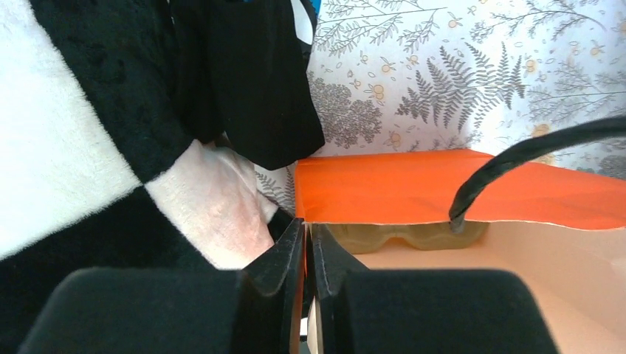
- How far does the spot at pixel (x=503, y=138) lie from the point of view of this shot in inches?
- Approximately 15.2in.
- Which would the camera see as farther away: the spot at pixel (x=467, y=110) or the spot at pixel (x=151, y=219)?
- The spot at pixel (x=467, y=110).
- What distance separates the spot at pixel (x=467, y=110) from the spot at pixel (x=503, y=138) in inches?
- Approximately 2.4in.
